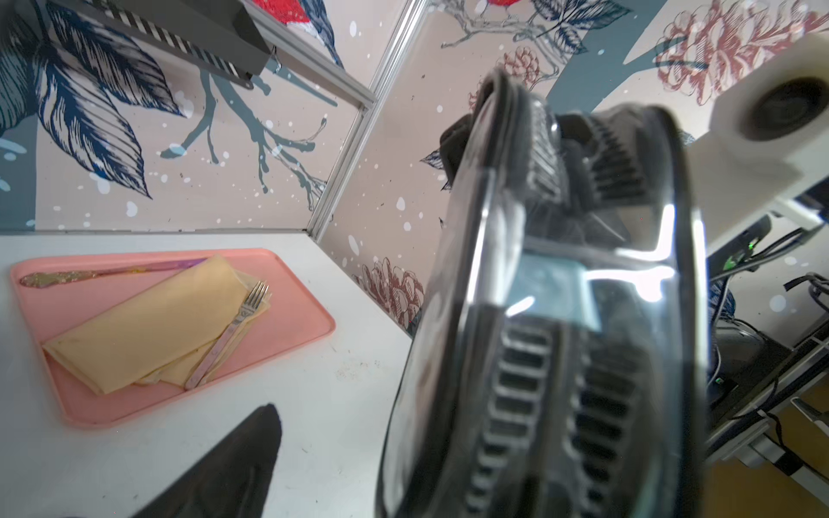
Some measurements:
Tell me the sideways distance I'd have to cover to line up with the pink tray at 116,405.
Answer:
In the left-right direction, the pink tray at 116,405 is displaced from the claw by 32.5 centimeters to the left.
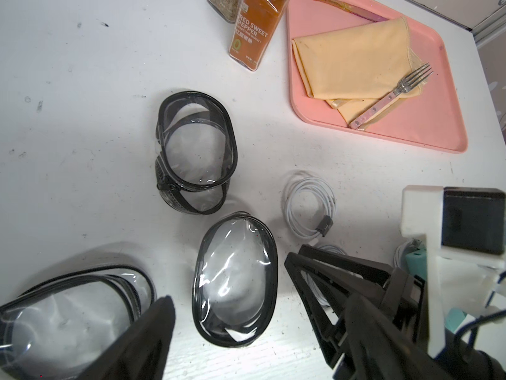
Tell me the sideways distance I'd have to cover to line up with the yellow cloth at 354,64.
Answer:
In the left-right direction, the yellow cloth at 354,64 is displaced from the claw by 15.6 centimeters to the right.
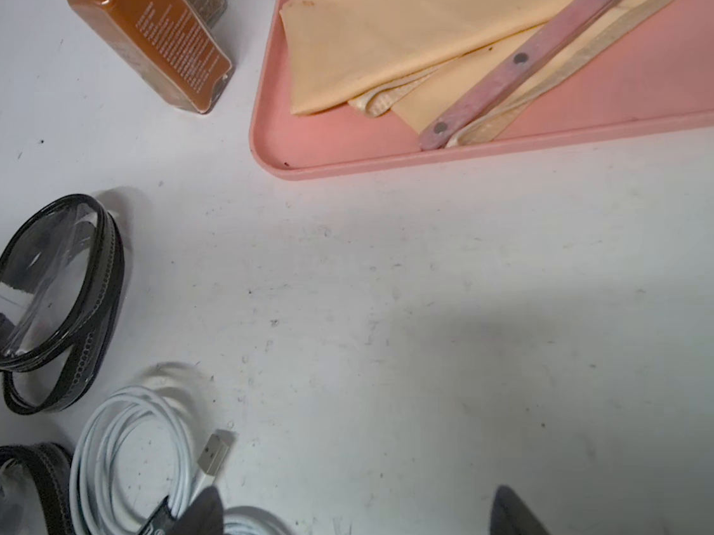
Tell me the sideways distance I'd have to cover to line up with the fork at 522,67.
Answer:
In the left-right direction, the fork at 522,67 is displaced from the claw by 7.4 centimeters to the right.
